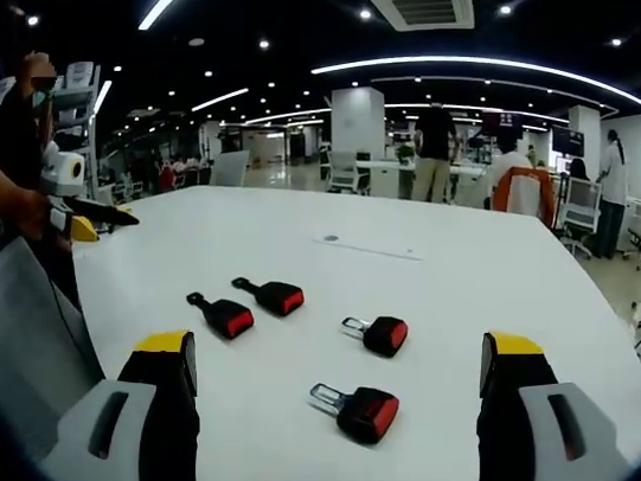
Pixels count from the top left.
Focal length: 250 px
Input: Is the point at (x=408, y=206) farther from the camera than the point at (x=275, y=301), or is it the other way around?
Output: the point at (x=408, y=206)
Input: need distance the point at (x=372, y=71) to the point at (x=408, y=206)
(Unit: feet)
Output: 15.9 ft
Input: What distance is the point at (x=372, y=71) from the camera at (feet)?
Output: 14.4 ft
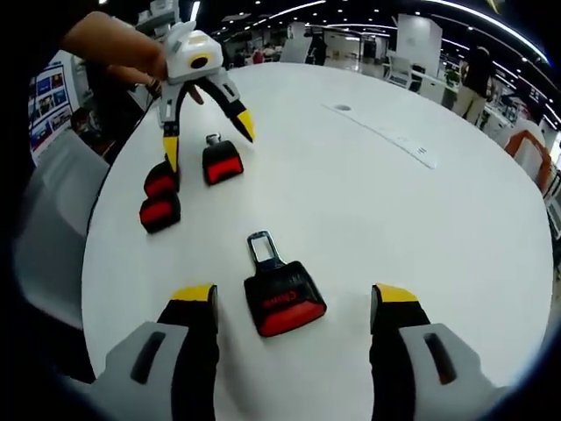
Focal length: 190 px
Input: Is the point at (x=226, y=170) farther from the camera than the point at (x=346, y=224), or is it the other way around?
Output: the point at (x=226, y=170)
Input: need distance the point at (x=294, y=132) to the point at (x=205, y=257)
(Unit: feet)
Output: 0.8 ft
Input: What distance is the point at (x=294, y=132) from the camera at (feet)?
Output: 1.0 ft
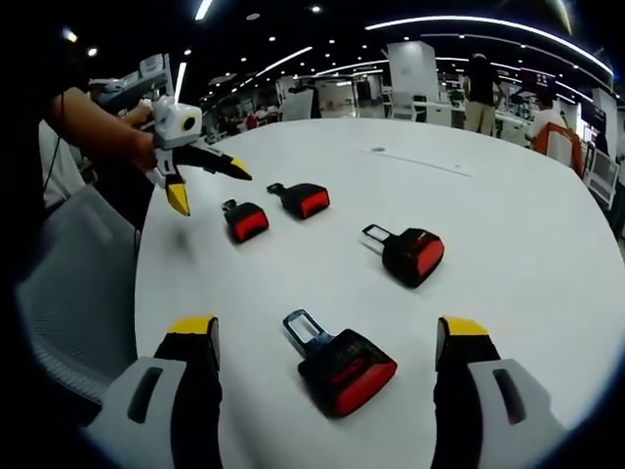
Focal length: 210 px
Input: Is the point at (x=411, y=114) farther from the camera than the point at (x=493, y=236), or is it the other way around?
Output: the point at (x=411, y=114)
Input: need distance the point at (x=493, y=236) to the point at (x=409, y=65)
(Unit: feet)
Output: 17.7 ft
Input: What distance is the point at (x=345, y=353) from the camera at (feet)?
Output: 0.3 ft
